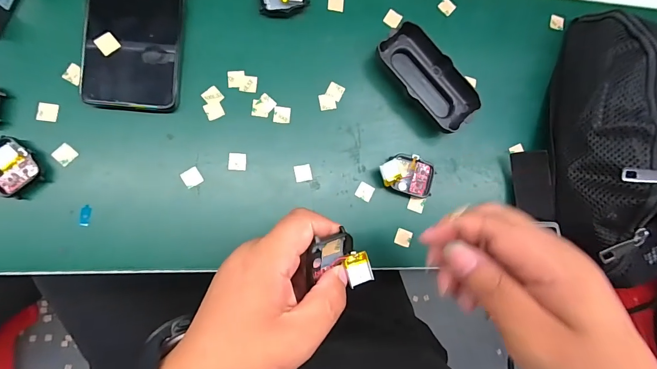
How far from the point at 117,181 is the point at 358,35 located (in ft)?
0.871

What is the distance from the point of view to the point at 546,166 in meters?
0.324

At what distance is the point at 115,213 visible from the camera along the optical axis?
0.295 m

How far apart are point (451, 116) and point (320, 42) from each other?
0.494 ft

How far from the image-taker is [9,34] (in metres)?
0.296

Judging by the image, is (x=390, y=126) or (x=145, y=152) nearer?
(x=145, y=152)

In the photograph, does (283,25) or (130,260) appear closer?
(130,260)

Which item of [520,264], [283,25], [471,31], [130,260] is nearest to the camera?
[520,264]

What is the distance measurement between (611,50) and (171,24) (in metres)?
0.408

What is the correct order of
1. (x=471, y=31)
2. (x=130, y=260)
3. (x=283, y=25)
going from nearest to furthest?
(x=130, y=260) → (x=283, y=25) → (x=471, y=31)

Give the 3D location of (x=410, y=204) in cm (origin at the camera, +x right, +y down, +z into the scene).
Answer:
(8.2, 2.0, 33.4)

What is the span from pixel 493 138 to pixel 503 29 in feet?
0.411

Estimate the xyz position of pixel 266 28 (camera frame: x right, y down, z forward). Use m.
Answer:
(-0.061, -0.153, 0.328)

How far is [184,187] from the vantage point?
0.303m

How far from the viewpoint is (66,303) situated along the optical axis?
0.392 m

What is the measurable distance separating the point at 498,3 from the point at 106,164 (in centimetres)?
43.2

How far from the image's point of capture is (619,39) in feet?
1.029

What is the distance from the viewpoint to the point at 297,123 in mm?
323

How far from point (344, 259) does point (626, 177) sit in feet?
0.850

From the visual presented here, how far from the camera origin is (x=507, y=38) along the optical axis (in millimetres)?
372

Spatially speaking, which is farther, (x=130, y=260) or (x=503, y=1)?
(x=503, y=1)

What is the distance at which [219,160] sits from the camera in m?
0.309

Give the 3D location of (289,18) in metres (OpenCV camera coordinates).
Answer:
(-0.038, -0.164, 0.331)
